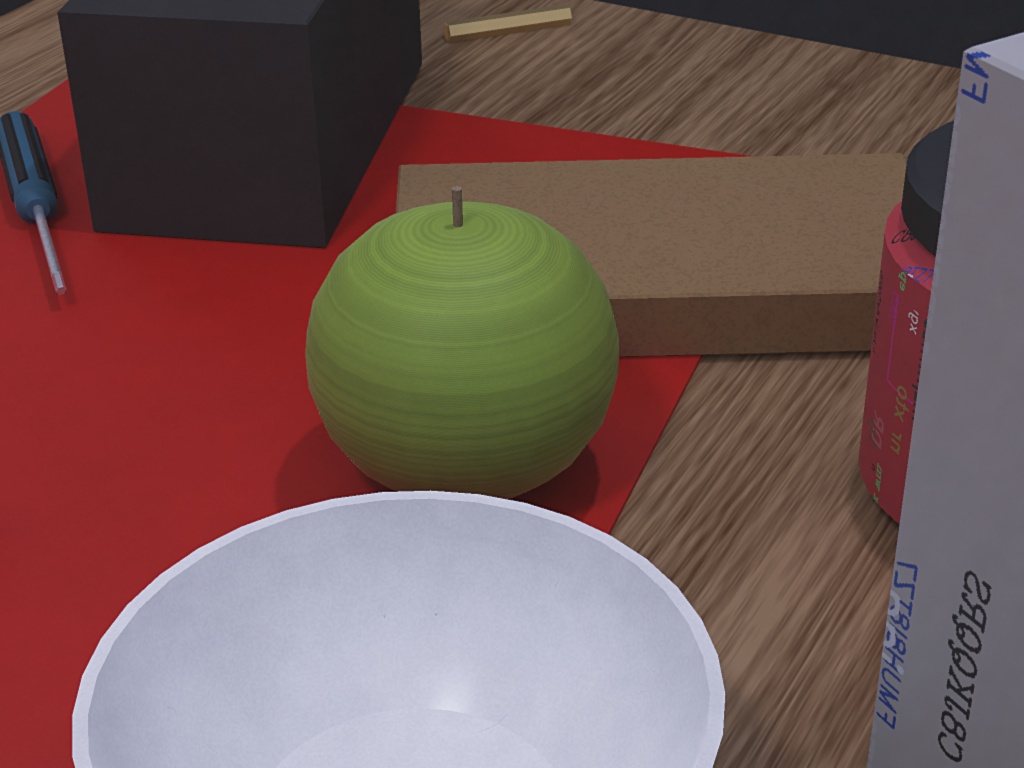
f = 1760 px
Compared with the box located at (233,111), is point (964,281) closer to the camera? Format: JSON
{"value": true}

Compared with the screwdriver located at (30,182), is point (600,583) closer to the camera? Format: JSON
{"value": true}

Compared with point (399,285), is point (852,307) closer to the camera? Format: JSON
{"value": false}

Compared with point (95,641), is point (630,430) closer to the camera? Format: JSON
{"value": false}

